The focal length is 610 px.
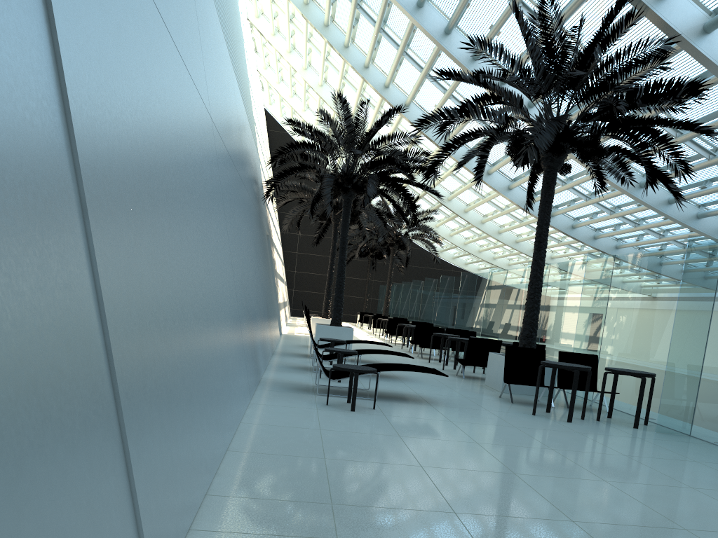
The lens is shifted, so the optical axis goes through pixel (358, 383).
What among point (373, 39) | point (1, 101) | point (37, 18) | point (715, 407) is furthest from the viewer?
point (373, 39)

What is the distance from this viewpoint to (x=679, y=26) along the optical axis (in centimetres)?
1039

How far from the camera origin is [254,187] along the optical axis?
581 inches

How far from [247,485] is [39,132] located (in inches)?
105

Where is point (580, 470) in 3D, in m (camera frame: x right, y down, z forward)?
(2.04, 0.81, 5.65)

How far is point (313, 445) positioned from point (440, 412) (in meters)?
2.97

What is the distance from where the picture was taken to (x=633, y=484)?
17.5 ft

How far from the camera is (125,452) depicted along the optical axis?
2416mm

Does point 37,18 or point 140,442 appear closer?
point 37,18

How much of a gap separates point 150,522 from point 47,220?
1.29 metres

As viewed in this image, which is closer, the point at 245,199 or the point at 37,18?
the point at 37,18

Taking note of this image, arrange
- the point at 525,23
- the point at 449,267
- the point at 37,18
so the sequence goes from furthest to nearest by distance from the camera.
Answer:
the point at 449,267
the point at 525,23
the point at 37,18

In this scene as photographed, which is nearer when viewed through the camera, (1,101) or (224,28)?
(1,101)

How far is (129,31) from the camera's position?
11.0 ft

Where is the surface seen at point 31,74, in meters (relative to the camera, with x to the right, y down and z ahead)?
(-1.05, -0.99, 1.96)

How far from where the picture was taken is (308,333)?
22.9 meters

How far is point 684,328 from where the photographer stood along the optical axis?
26.7 feet

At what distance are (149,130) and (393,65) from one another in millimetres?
18577

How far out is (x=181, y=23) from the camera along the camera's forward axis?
5.45 metres

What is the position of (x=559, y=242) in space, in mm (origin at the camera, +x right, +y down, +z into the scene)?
(8585, -6007, 26218)

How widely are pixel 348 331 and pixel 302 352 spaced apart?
2.02 metres

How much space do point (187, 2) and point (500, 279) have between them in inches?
464

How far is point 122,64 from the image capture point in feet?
10.2
